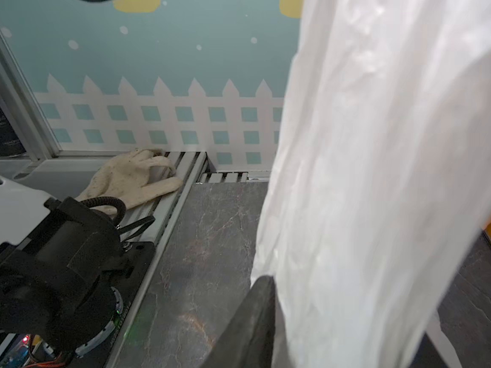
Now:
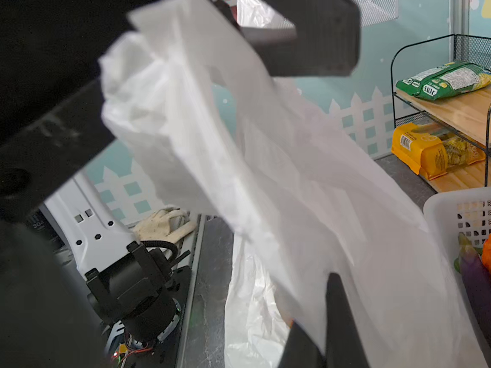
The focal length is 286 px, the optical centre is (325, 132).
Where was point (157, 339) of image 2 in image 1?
[75, 352]
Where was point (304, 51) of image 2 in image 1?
moved
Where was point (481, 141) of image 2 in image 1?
out of view
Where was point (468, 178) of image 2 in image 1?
out of view
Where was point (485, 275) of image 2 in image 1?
out of view
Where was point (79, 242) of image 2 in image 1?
out of view
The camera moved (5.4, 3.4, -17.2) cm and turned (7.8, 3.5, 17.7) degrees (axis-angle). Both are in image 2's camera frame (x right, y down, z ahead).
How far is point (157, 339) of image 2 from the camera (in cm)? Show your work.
Same point in image 1: (75, 352)
Lens distortion: small, but non-square pixels can throw off triangulation
Depth ~ 41.2 cm
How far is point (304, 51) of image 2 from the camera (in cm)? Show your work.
Same point in image 1: it moved, so can't triangulate
Depth ~ 7.2 cm
